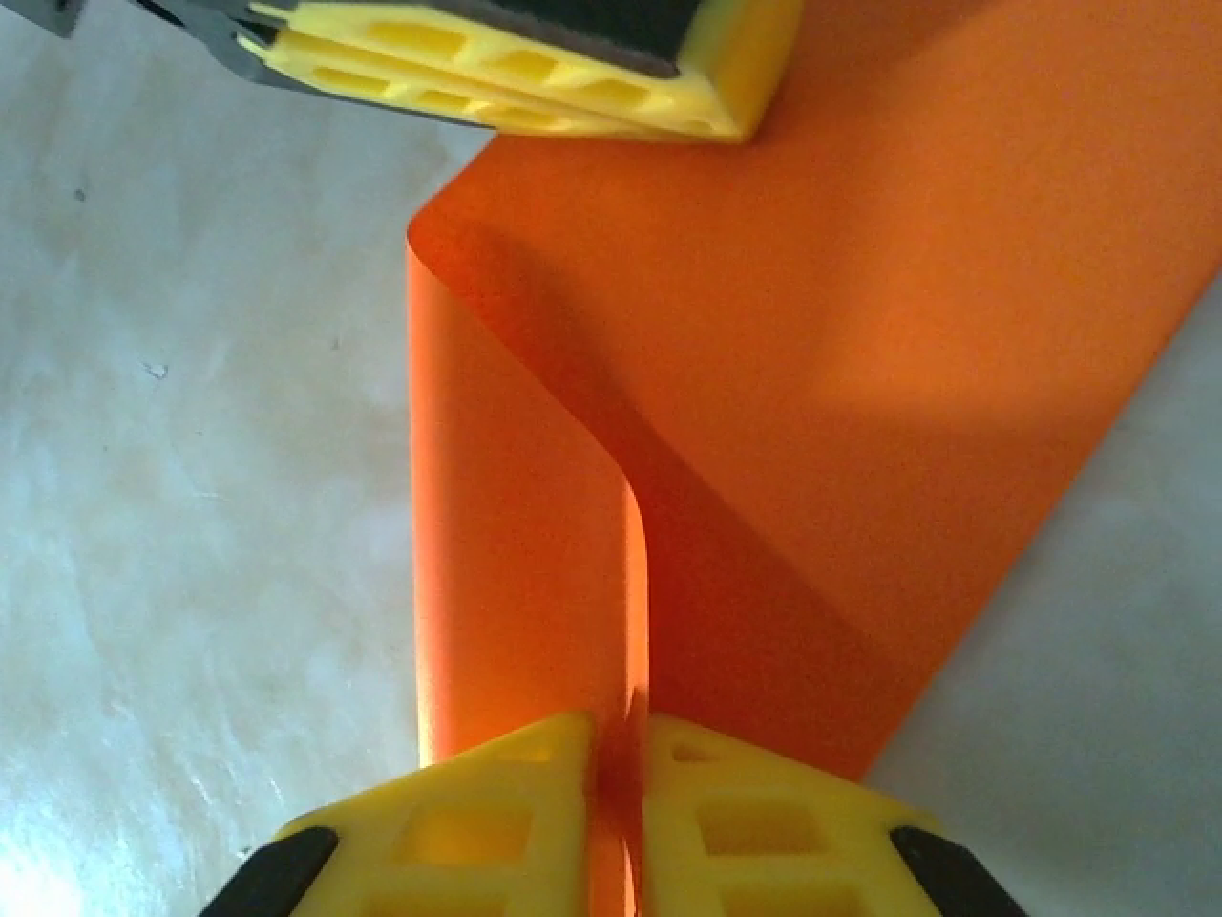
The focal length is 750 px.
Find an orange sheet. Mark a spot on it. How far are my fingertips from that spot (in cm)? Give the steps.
Where the fingertips would meet: at (616, 750), depth ~ 9.3 cm
Orange sheet: at (846, 339), depth ~ 8.8 cm
Forward = object depth - fingertip depth = 8.8 - 9.3 = -0.5 cm
Right of the fingertips ~ 2.7 cm
Down from the fingertips ~ -5.0 cm
Straight-line distance = sqrt(forward**2 + right**2 + down**2) = sqrt((-0.5)**2 + 2.7**2 + (-5.0)**2) = 5.7 cm
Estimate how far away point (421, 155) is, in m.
0.132
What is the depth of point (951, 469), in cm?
8.3
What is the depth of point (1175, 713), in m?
0.078
